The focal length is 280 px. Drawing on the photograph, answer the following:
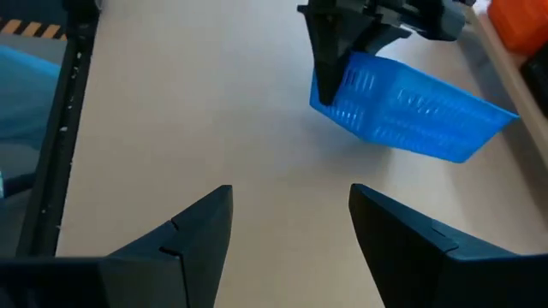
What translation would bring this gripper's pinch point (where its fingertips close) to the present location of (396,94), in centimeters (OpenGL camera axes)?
(7.6, 6.1, -8.8)

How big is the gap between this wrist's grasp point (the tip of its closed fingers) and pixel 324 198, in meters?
0.157

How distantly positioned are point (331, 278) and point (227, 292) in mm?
87

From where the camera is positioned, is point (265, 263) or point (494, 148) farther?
point (494, 148)

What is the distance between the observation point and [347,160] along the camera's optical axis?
0.287 metres

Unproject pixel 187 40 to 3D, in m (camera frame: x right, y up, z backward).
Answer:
(-0.090, 0.118, -0.286)

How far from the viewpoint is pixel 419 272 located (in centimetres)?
6.6

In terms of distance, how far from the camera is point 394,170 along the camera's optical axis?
30.0 centimetres

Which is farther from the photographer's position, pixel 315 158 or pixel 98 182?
pixel 315 158

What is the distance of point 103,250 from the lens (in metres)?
0.190

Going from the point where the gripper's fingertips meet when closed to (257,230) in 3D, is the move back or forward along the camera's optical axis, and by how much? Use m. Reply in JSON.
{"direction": "forward", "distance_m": 0.119}

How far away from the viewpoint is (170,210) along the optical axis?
214 mm

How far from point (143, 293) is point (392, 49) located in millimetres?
437

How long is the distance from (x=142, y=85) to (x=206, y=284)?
0.224 meters

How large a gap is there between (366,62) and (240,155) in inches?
5.06

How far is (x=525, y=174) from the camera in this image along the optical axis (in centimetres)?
36.7

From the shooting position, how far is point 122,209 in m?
0.204

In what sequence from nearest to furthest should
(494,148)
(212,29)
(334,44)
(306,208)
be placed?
(334,44)
(306,208)
(212,29)
(494,148)

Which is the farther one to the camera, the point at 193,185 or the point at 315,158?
the point at 315,158

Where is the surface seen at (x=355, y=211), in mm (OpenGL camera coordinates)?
(29, -21, -100)

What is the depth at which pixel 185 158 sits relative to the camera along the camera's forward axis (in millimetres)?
235

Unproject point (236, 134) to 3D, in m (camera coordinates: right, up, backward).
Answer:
(-0.034, 0.019, -0.259)

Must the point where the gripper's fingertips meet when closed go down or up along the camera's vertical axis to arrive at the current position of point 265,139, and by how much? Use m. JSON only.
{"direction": "up", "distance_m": 0.034}

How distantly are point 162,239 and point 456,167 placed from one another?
0.364 m

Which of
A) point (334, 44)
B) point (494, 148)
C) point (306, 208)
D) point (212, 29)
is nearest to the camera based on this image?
point (334, 44)

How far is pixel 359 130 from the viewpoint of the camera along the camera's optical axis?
214mm

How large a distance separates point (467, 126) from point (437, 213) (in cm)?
10.2
